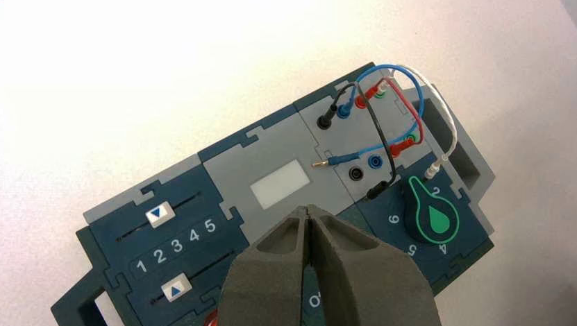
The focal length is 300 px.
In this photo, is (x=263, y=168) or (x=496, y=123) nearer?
(x=263, y=168)

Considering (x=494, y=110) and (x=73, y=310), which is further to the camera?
(x=494, y=110)

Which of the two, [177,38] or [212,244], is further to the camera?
[177,38]

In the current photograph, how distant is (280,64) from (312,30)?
7.0cm

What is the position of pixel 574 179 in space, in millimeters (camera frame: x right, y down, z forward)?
(410, 25, 430)

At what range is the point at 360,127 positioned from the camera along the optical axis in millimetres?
294

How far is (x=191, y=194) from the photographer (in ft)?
0.83

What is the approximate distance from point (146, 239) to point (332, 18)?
0.36 metres

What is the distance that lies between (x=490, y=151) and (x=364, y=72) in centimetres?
25.8

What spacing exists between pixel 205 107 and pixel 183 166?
0.409 feet

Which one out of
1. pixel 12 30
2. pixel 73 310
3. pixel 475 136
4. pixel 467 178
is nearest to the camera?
pixel 73 310

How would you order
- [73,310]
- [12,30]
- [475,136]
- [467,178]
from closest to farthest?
[73,310] < [467,178] < [12,30] < [475,136]

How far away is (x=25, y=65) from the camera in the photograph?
13.16 inches

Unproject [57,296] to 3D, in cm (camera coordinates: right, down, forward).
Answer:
(-23.0, 13.4, 29.5)

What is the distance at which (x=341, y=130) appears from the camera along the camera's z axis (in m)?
0.29

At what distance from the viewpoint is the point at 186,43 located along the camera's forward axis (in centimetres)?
37.2

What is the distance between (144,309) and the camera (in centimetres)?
22.9

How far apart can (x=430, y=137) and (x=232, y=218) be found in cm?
21.0

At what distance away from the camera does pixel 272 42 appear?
1.287 feet

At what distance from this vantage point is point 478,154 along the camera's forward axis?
31.0cm

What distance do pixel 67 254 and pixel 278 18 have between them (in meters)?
0.37

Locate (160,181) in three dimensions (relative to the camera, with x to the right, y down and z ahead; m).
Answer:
(-0.107, 0.016, 0.251)

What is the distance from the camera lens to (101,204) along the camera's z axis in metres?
0.24
